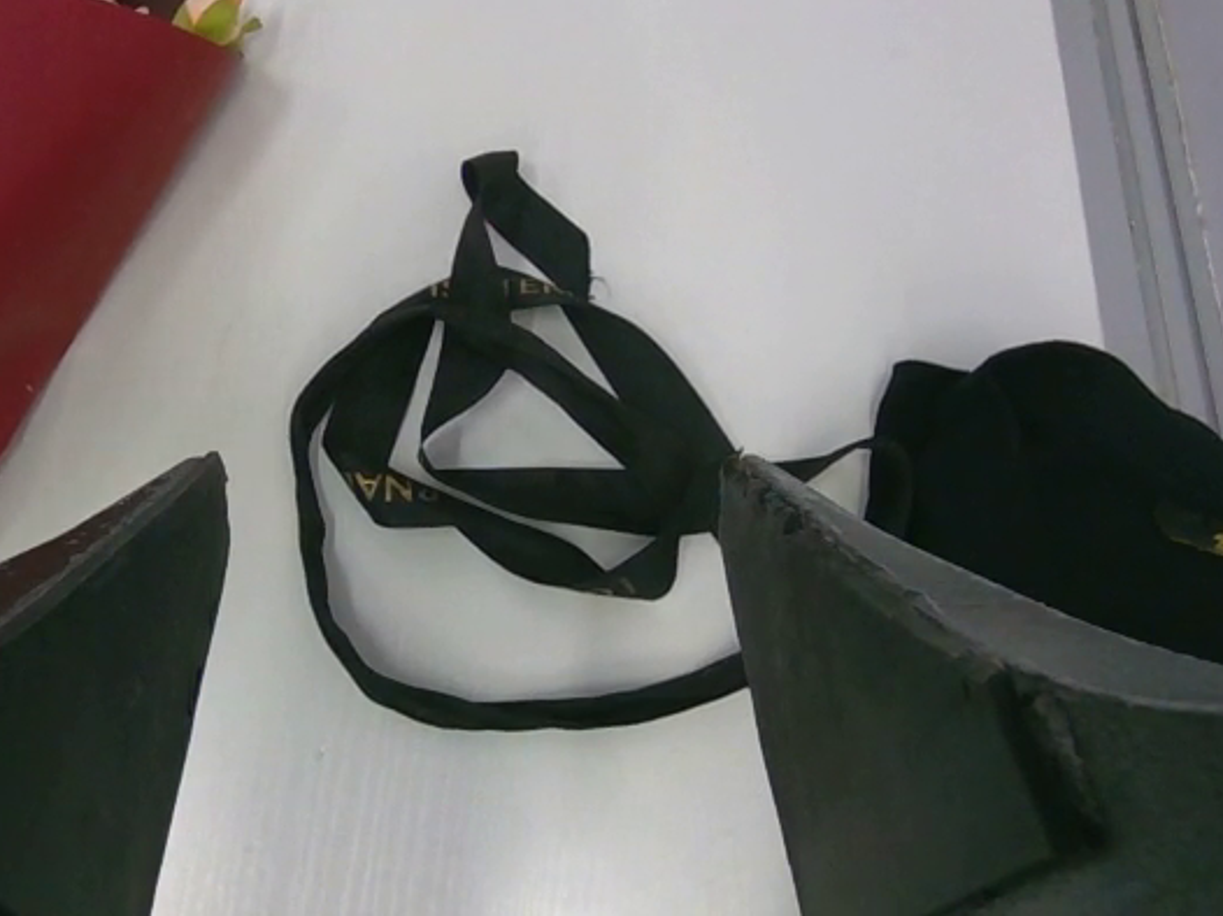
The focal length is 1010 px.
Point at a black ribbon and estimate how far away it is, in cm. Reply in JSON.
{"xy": [647, 496], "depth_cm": 33.9}
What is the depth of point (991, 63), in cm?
43.4
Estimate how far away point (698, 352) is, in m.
0.371
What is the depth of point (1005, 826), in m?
0.068
